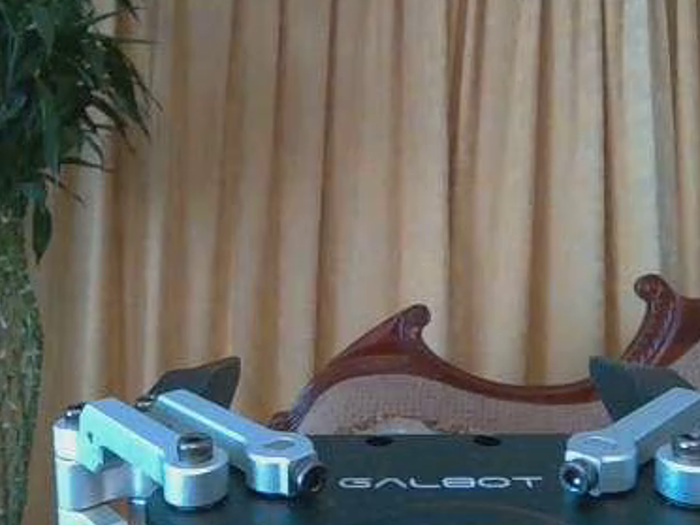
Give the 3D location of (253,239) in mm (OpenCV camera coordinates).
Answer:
(-305, -74, 2365)

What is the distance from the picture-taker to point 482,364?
2.292 metres

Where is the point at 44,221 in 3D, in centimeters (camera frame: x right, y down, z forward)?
(-77.6, -10.8, 190.6)

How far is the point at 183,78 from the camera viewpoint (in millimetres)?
2385

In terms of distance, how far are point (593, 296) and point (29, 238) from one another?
5.258 ft

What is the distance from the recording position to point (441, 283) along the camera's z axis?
2266mm

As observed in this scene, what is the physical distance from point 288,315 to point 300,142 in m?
0.549

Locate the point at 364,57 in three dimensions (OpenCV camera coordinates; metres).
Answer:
(0.046, -0.661, 2.343)

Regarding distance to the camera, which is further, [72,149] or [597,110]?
[597,110]

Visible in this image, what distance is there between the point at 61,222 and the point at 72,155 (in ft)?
2.355

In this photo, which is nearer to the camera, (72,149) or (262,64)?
(72,149)

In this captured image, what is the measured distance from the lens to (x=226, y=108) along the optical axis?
2.373 metres

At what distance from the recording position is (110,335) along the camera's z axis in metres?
2.378

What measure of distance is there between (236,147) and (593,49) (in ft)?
3.860

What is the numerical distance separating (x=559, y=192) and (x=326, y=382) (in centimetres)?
99.9

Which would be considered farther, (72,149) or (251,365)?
(251,365)

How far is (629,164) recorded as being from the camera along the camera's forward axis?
7.294ft

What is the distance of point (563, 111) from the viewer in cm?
227.5

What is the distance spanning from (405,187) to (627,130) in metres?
0.708

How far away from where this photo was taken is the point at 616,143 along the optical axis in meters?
2.239

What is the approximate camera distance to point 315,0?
235.4 cm
